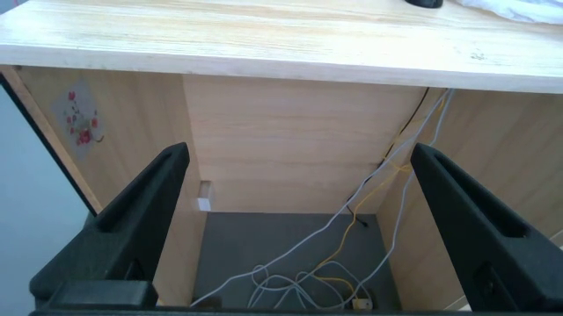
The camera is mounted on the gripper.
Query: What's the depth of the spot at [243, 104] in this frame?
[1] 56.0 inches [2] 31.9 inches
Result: 2
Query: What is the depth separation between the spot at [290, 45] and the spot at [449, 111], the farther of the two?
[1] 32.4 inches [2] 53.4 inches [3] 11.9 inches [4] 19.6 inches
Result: 4
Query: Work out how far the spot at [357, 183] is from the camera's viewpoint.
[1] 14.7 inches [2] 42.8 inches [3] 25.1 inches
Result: 2
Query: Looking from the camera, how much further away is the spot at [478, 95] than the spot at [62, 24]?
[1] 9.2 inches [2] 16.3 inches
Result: 2
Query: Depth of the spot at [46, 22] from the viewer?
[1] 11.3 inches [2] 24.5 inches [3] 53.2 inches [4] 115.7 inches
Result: 1
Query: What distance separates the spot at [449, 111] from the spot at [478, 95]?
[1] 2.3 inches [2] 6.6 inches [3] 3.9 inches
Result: 3
